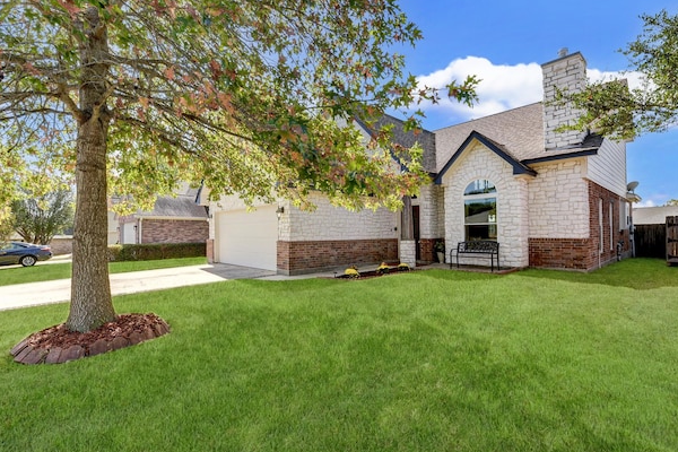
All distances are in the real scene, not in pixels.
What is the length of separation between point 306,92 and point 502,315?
477 centimetres

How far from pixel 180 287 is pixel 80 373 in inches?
204

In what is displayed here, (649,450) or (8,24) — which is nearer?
(649,450)

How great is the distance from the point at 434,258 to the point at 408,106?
9.79m

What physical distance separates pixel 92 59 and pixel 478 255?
11.1 m

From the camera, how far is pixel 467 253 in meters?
11.2

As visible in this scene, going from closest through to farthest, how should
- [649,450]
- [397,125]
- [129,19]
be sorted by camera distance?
[649,450]
[129,19]
[397,125]

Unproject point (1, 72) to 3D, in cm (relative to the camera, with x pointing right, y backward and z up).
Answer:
(-288, -273, 131)

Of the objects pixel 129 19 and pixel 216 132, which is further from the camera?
pixel 216 132

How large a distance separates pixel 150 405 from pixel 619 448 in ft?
12.3

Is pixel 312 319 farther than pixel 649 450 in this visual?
Yes

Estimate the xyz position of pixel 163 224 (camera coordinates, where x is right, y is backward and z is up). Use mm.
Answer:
(-11794, -21243, 101)

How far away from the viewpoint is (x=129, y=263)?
1527 cm

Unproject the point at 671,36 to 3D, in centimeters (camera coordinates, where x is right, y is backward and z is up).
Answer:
(588, -564, 334)

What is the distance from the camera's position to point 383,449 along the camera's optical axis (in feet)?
7.33

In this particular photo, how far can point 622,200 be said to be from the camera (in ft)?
47.2

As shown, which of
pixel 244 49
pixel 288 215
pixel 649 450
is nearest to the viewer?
pixel 649 450

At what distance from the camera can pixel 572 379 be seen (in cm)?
313

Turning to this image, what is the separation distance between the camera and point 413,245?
11434mm

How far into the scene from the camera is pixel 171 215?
849 inches

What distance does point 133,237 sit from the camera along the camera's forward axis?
71.6ft

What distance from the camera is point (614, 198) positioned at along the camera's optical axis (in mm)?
12908

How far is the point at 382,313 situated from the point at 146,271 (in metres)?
10.9
